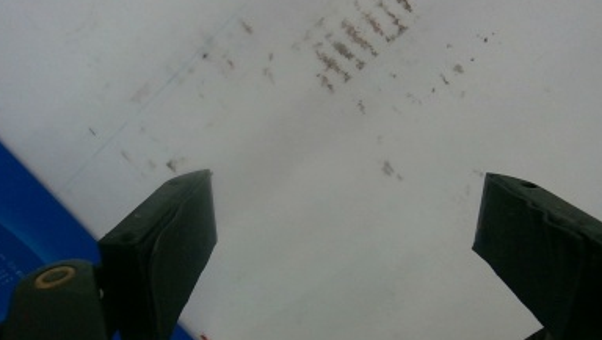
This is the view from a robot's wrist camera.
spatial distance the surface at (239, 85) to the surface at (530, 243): 18.3 cm
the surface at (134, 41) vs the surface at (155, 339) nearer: The surface at (155, 339)
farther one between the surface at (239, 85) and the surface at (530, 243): The surface at (239, 85)
